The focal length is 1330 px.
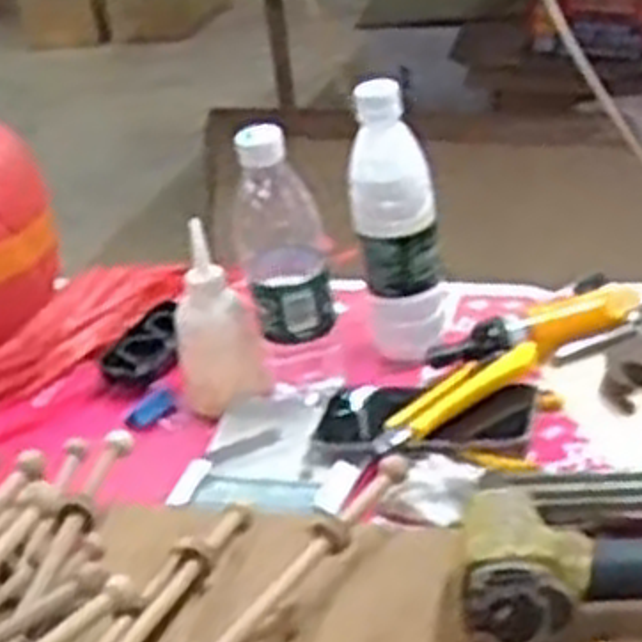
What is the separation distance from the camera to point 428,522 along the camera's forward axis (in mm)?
876

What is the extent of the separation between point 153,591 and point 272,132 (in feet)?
1.022

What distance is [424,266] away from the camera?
100.1 centimetres

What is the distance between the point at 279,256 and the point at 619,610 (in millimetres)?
368

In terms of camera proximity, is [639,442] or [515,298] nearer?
[639,442]

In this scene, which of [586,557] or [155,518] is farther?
[155,518]

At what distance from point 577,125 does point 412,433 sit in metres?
1.269

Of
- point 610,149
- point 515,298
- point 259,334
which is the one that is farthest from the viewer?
point 610,149

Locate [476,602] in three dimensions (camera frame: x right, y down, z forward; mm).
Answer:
(84, 152, 728)

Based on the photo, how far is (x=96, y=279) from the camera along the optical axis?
113.0 centimetres

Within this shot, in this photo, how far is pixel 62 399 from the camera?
1.030 meters

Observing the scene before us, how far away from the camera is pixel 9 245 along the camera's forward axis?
1.038 meters

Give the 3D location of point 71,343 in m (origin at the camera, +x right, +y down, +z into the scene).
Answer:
(-0.201, 0.017, 1.092)

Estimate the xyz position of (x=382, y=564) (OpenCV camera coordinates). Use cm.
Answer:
(3.9, 15.1, 84.0)

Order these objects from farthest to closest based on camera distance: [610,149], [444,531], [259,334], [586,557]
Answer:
[610,149]
[259,334]
[444,531]
[586,557]

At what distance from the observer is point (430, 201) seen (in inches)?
38.49

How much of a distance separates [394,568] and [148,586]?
0.150m

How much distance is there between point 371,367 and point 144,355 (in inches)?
7.07

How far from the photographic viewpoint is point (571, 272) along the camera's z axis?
8.221 ft

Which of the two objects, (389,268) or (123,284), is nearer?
(389,268)

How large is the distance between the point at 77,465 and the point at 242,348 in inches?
5.95

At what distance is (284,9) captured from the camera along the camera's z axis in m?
2.066

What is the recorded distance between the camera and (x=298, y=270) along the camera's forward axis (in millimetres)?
978
